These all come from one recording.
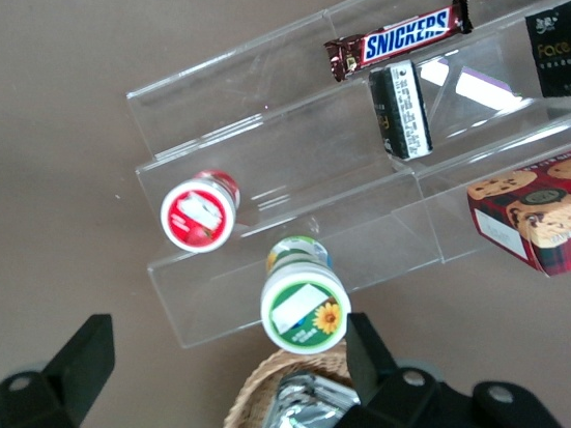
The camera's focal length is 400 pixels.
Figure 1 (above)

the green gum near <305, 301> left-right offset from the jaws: Right by 3.9cm.
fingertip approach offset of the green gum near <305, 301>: 8.3cm.
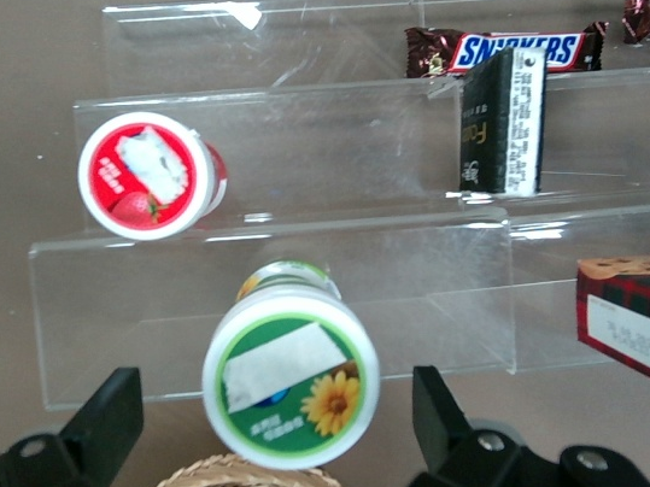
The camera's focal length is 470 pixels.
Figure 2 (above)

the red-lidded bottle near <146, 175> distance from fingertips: 9.9cm.
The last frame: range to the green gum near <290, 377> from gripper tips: 1.7cm.
